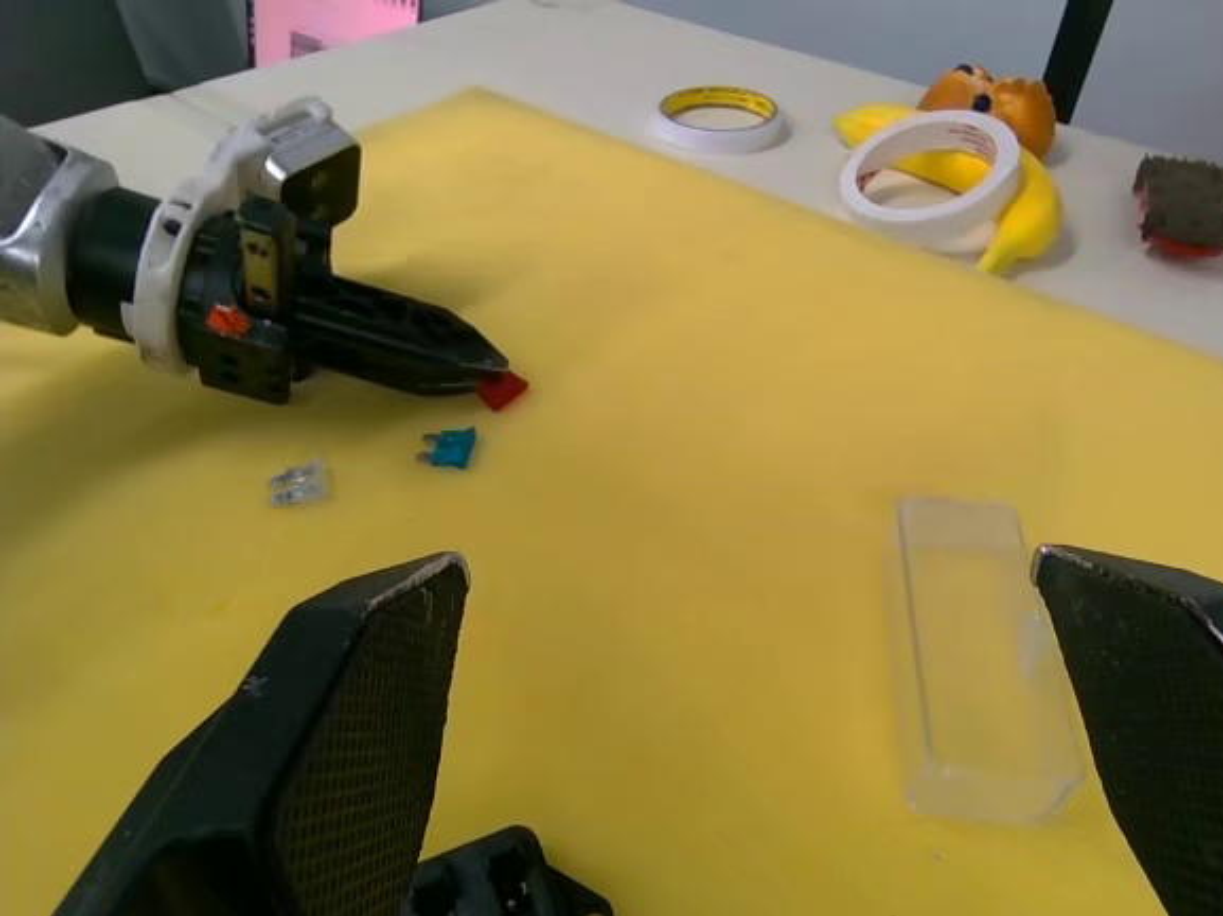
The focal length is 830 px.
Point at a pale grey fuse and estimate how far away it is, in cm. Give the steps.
Pixel: (299, 484)
Edge pixels: (270, 487), (326, 478)
Apparent span = √((326 - 270)² + (487 - 478)²) = 57 px
True span ≈ 1.8 cm
Depth = focal length · true span / apparent span = 830 · 1.8 / 57 = 26.2 cm
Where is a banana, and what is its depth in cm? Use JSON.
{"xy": [1022, 206], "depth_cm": 41.6}
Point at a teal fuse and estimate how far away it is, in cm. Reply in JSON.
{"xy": [448, 446], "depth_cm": 28.1}
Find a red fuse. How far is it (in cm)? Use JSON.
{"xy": [503, 386], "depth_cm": 30.7}
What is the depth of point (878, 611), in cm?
23.9
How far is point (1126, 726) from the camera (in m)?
0.083
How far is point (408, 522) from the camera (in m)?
0.259
